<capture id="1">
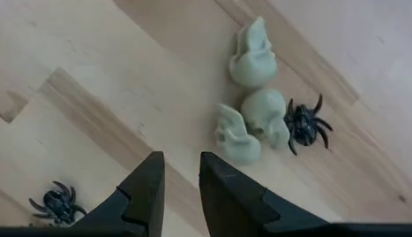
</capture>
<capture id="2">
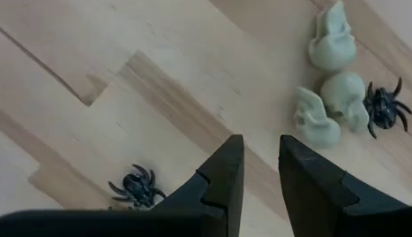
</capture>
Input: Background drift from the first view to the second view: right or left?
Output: right
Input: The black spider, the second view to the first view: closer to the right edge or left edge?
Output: left edge
